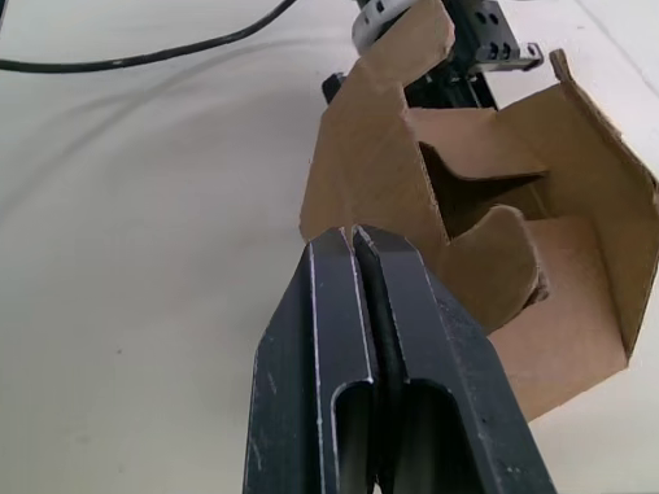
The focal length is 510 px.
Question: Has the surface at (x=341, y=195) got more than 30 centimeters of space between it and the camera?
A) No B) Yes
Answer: A)

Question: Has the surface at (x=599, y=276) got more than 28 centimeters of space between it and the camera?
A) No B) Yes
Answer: A)

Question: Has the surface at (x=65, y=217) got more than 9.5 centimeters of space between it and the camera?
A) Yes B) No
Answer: A)

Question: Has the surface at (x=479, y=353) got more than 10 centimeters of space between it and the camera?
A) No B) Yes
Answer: A)

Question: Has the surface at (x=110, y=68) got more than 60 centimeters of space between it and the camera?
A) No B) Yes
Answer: A)

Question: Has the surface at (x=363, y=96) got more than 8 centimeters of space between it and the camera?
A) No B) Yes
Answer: B)

